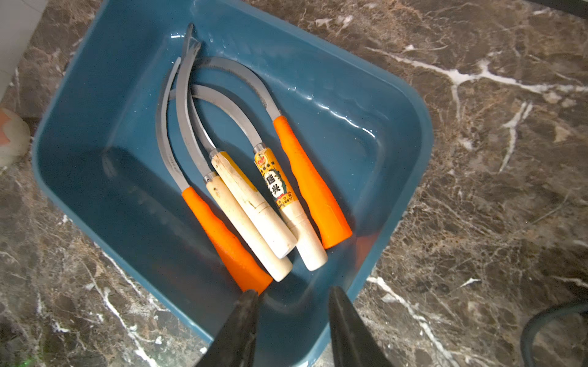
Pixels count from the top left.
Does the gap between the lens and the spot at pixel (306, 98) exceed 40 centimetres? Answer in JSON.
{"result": false}

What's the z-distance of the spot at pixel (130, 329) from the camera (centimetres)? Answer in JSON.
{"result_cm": 26.4}

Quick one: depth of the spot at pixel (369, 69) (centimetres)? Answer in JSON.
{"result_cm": 16.3}

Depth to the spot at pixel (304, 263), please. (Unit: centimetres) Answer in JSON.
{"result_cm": 20.4}

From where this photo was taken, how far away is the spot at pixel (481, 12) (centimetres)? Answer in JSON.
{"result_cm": 21.7}

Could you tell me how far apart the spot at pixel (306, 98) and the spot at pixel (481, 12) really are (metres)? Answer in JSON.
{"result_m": 0.201}

